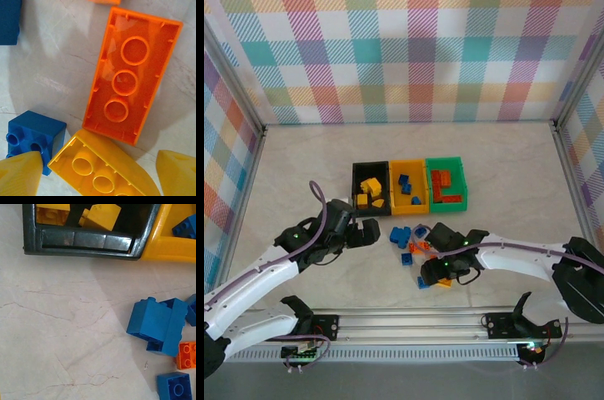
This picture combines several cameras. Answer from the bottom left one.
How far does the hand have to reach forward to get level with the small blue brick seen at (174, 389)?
103 mm
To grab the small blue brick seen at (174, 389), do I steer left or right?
right
